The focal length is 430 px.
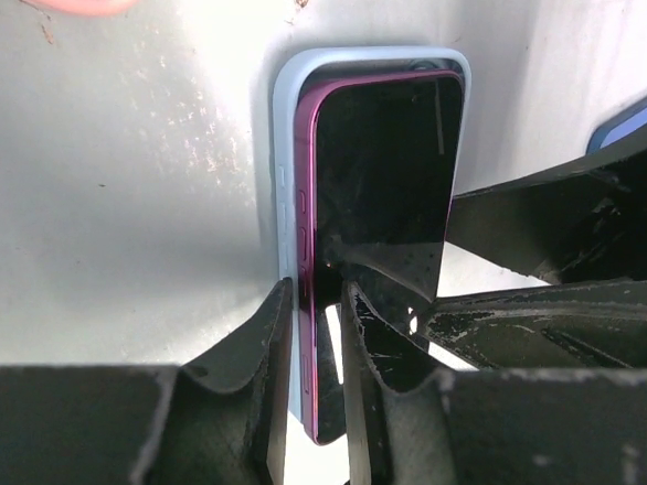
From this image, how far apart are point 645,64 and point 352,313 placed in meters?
0.303

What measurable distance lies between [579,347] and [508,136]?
125mm

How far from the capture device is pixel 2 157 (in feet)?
0.302

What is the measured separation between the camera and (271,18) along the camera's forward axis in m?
0.117

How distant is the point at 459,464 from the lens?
0.108ft

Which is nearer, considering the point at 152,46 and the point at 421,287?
the point at 152,46

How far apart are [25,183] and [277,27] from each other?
76mm

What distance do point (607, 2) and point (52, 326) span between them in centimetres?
29.0

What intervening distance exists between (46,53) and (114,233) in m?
0.044

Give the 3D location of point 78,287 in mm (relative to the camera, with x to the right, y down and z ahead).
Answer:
(-65, 12, 113)

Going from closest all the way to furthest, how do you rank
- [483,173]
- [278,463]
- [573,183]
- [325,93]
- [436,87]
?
[278,463] < [325,93] < [436,87] < [573,183] < [483,173]

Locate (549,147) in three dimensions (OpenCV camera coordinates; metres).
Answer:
(0.130, -0.055, 0.247)

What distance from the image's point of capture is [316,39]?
0.128 m

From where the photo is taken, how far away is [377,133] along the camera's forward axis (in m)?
0.134

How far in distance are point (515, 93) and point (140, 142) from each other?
6.87 inches

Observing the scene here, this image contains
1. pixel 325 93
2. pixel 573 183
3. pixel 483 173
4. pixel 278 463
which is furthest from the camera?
pixel 483 173

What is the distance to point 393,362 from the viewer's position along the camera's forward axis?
7.9 centimetres

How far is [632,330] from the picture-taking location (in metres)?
0.117

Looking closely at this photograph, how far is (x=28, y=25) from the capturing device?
8.6 cm

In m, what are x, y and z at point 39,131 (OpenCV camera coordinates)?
(-0.063, -0.025, 0.094)

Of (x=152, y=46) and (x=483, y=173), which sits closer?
(x=152, y=46)

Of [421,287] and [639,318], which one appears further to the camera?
[421,287]

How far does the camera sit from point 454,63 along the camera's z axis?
15.9 centimetres
